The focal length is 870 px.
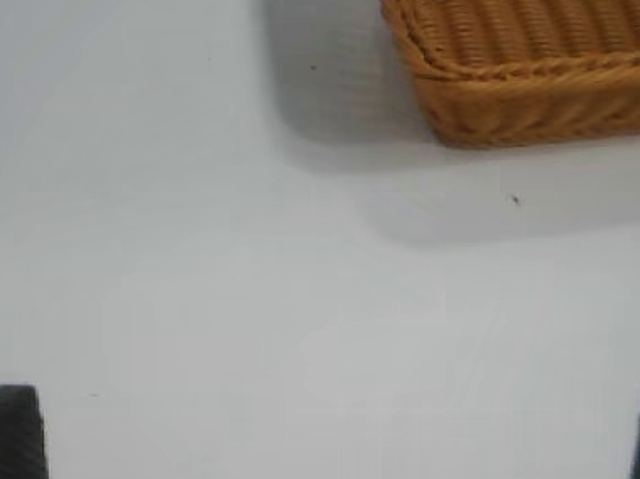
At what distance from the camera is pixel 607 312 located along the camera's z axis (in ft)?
1.256

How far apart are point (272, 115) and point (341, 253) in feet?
0.314

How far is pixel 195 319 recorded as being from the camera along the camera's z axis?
384 mm

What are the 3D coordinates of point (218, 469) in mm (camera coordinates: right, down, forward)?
(-40, 91, 343)

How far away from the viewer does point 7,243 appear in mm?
409

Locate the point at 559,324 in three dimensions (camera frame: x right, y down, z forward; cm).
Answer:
(10.5, 3.7, 38.0)

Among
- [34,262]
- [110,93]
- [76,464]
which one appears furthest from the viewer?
[110,93]

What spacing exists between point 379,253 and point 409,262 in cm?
1.5

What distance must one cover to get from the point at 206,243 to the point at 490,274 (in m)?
0.132

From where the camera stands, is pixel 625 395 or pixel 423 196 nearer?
pixel 625 395

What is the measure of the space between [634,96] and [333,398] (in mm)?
194

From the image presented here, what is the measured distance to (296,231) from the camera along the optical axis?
0.411 meters

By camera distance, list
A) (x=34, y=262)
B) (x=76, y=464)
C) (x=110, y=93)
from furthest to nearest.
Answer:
(x=110, y=93) → (x=34, y=262) → (x=76, y=464)

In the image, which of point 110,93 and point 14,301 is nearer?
point 14,301

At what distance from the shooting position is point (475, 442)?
34.8 cm

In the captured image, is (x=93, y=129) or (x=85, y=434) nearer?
(x=85, y=434)

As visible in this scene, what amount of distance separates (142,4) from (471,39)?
0.189 m

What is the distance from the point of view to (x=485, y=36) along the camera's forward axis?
1.592 ft

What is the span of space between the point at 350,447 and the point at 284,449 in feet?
0.086

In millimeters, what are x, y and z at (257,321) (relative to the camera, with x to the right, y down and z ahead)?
(-27, 36, 383)

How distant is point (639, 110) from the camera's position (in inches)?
16.34

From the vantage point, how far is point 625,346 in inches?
14.69

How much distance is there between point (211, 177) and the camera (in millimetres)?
431
